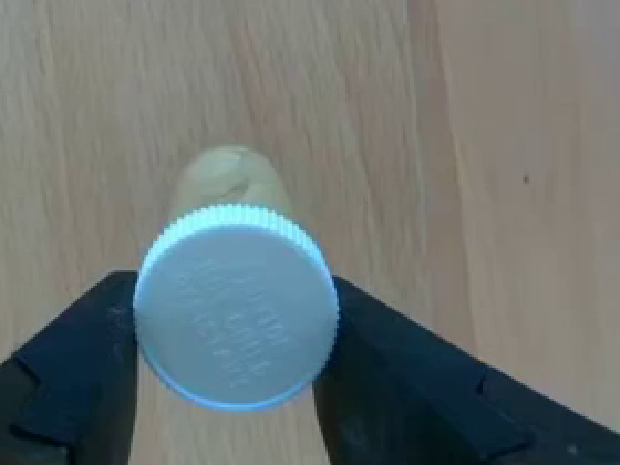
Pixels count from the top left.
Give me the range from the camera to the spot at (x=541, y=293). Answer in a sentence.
The depth is 31.2 centimetres.
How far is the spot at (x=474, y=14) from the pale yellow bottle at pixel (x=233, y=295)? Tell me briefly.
Somewhere around 23.3 centimetres.
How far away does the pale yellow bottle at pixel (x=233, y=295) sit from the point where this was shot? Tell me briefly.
Maybe 8.9 centimetres.
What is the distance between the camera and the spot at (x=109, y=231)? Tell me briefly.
15.7 centimetres.
